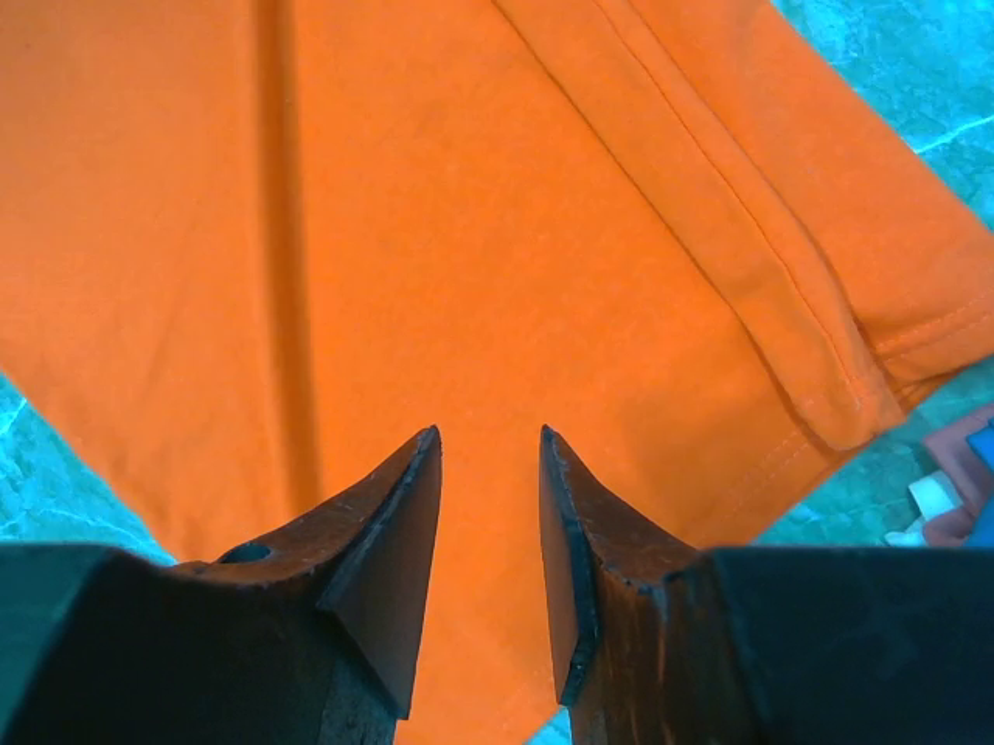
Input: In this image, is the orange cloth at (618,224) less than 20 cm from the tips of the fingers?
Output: Yes
